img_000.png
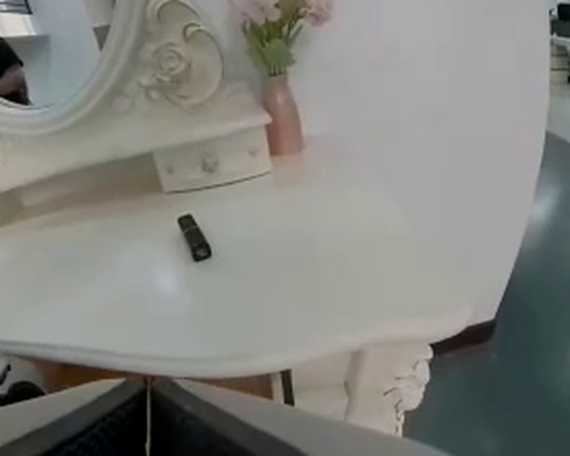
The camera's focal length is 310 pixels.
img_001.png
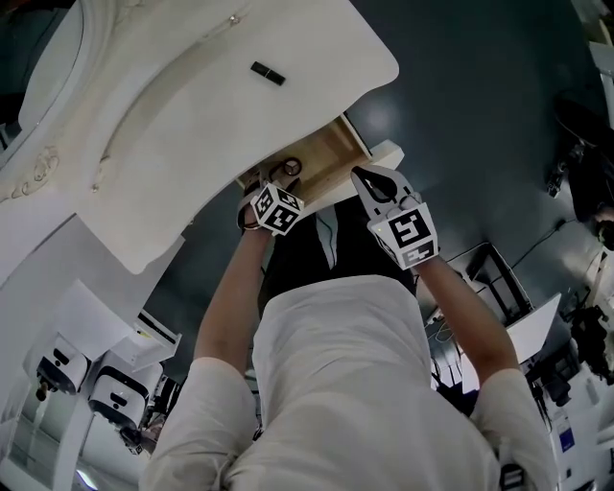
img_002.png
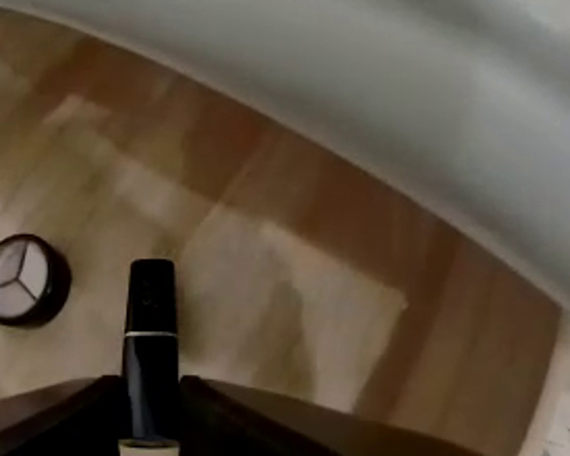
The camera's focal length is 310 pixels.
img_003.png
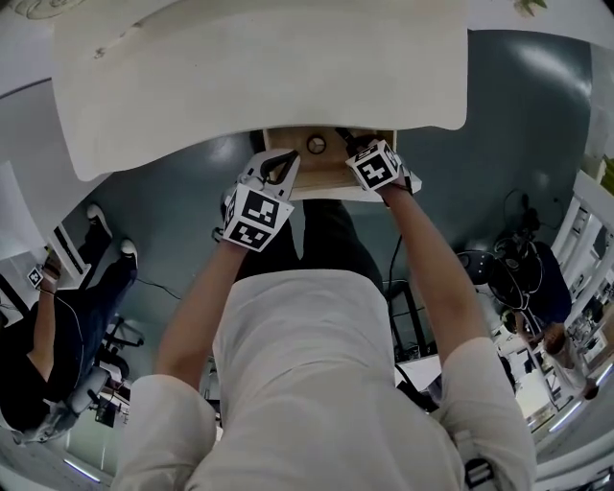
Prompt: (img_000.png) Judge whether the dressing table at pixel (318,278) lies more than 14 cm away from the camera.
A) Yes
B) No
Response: A

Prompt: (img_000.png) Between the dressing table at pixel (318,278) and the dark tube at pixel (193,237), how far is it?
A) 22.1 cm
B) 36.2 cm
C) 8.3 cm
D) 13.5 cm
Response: D

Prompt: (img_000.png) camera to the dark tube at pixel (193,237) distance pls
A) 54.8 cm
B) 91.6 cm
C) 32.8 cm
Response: C

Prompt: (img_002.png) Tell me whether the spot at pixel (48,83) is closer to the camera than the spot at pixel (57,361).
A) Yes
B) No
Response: B

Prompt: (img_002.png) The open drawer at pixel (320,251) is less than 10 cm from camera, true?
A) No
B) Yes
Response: A

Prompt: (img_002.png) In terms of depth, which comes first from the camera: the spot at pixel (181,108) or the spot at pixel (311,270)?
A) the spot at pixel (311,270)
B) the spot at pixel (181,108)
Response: A

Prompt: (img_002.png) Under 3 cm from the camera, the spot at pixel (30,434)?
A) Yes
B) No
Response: B

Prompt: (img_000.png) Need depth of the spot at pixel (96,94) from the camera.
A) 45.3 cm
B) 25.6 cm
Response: A

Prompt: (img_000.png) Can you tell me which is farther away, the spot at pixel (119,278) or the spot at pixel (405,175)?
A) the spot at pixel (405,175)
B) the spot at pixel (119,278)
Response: A

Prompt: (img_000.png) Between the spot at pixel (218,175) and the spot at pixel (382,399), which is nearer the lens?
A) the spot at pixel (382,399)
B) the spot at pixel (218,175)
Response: A

